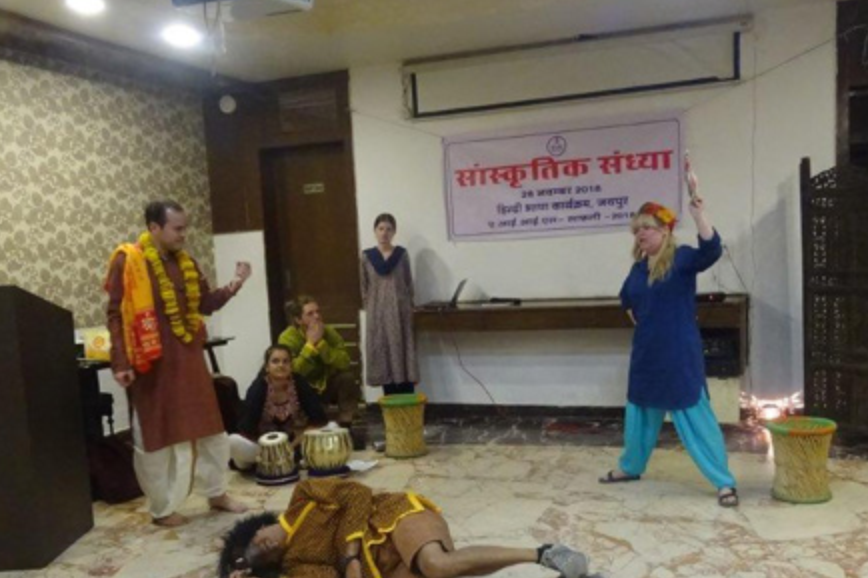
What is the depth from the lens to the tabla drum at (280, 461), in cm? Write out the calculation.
Edge pixels: (276, 431), (276, 485)
Physical span across the view ≈ 30.2 cm
Span in the image = 485 − 431 = 54 px
Focal length ≈ 760 px
Distance from the camera = focal length × physical span ÷ span in the image = 760 × 30.2 ÷ 54 = 425.0 cm
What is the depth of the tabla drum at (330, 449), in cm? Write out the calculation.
Edge pixels: (331, 422), (331, 476)
Physical span across the view ≈ 29.5 cm
Span in the image = 476 − 422 = 54 px
Distance from the camera = focal length × physical span ÷ span in the image = 760 × 29.5 ÷ 54 = 415.2 cm
